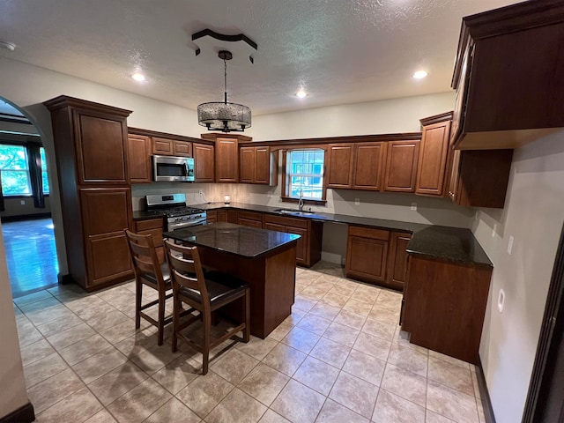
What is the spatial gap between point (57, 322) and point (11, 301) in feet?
4.42

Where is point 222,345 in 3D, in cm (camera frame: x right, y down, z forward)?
(-55, 123, 228)

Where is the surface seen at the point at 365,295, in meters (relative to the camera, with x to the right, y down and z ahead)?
(1.11, 1.12, 3.30)

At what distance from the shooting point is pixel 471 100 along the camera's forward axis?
131 centimetres

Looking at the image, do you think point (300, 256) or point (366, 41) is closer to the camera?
point (366, 41)

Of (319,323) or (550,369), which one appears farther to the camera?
(319,323)

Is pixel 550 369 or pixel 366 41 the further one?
pixel 366 41

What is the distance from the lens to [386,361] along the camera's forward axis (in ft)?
6.99

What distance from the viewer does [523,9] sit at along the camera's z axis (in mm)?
1123

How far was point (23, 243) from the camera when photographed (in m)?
5.30

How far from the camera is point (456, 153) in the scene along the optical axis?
247 cm

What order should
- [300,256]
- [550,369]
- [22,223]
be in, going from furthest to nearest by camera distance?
[22,223]
[300,256]
[550,369]

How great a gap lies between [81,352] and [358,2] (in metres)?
3.53

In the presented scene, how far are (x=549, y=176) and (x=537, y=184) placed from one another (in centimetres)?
17

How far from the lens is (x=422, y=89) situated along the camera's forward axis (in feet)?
11.0

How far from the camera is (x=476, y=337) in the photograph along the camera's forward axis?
6.93 feet

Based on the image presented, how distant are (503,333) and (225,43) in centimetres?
314

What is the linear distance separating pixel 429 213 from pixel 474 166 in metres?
1.54

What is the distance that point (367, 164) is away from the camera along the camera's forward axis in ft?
12.3

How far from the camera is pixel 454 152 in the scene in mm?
2723

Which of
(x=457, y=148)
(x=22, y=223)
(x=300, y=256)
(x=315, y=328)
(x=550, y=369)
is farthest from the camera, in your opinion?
(x=22, y=223)

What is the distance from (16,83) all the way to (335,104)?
4.19m

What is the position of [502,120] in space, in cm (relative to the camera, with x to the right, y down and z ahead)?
(113, -47, 127)
